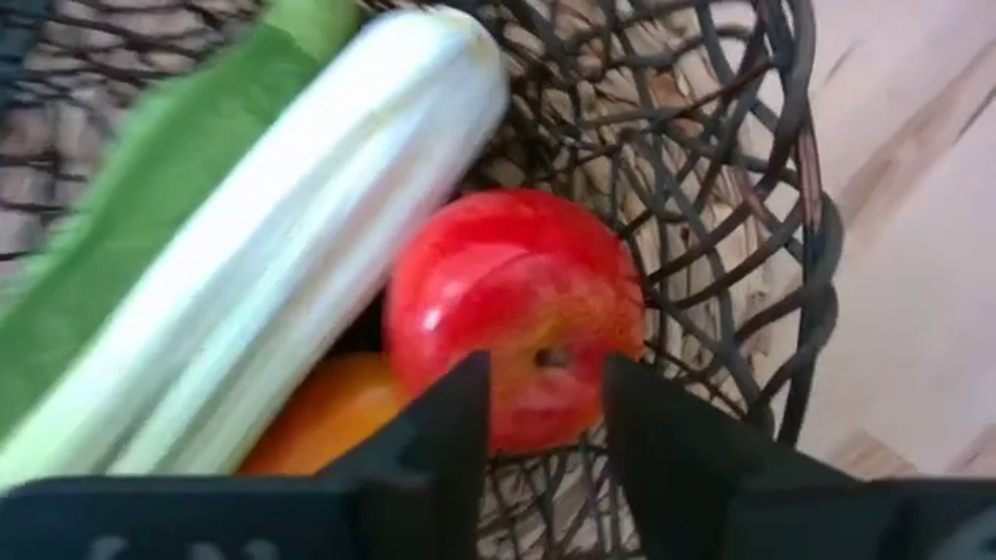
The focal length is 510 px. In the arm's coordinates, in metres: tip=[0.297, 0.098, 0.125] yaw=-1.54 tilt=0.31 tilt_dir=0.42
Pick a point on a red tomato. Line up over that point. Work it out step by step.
Red tomato: at (514, 316)
Where the gripper would land: (558, 312)
Gap right in the image ≈ -0.012 m
Gap up in the image ≈ 0.008 m
Image right, in the arm's axes = (cos(yaw), sin(yaw)) = (cos(-1.54), sin(-1.54)) = (0.031, -1.000)
Image up, in the arm's axes = (-sin(yaw), cos(yaw)) = (1.000, 0.031)
Move = gap right × image right + gap up × image up = -0.012 × (0.031, -1.000) + 0.008 × (1.000, 0.031) = (0.008, 0.012) m
Goal = tip + move = (0.297, 0.098) + (0.008, 0.012) = (0.305, 0.110) m
Length of the move = √(0.008² + 0.012²) = 0.014 m
Lined up to begin with (within 0.02 m)? 0.014 < 0.02, so yes
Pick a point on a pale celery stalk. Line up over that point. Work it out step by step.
Pale celery stalk: at (266, 266)
Where the gripper would land: (558, 312)
Gap right in the image ≈ -0.084 m
Gap up in the image ≈ 0.023 m
Image right, in the arm's axes = (cos(yaw), sin(yaw)) = (cos(-1.54), sin(-1.54)) = (0.031, -1.000)
Image up, in the arm's axes = (-sin(yaw), cos(yaw)) = (1.000, 0.031)
Move = gap right × image right + gap up × image up = -0.084 × (0.031, -1.000) + 0.023 × (1.000, 0.031) = (0.020, 0.085) m
Goal = tip + move = (0.297, 0.098) + (0.020, 0.085) = (0.317, 0.183) m
Length of the move = √(0.020² + 0.085²) = 0.087 m
Lined up to begin with (within 0.02 m)? 0.087 ≥ 0.02, so no
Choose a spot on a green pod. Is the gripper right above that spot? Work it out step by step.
Green pod: at (140, 185)
Where the gripper would land: (558, 312)
Gap right in the image ≈ -0.127 m
Gap up in the image ≈ 0.048 m
Image right, in the arm's axes = (cos(yaw), sin(yaw)) = (cos(-1.54), sin(-1.54)) = (0.031, -1.000)
Image up, in the arm's axes = (-sin(yaw), cos(yaw)) = (1.000, 0.031)
Move = gap right × image right + gap up × image up = -0.127 × (0.031, -1.000) + 0.048 × (1.000, 0.031) = (0.044, 0.128) m
Goal = tip + move = (0.297, 0.098) + (0.044, 0.128) = (0.341, 0.226) m
Length of the move = √(0.044² + 0.128²) = 0.135 m
Lined up (within 0.02 m)? 0.135 ≥ 0.02, so no
